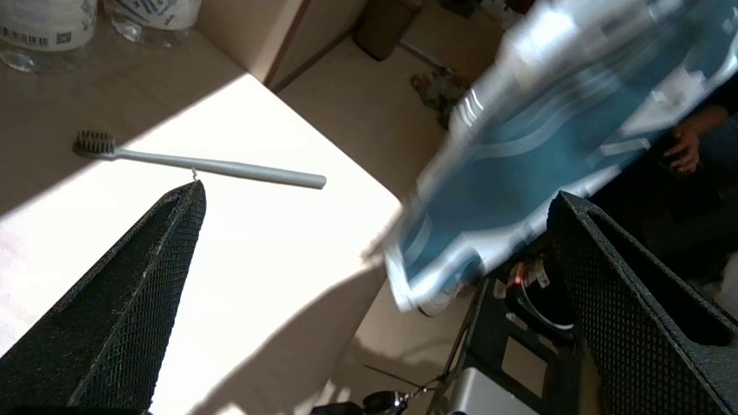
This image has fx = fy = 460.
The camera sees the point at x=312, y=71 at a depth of 1684 mm.
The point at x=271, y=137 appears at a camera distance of 371 mm.
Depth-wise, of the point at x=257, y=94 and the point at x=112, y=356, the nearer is the point at x=112, y=356.
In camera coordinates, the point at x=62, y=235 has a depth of 244 mm.
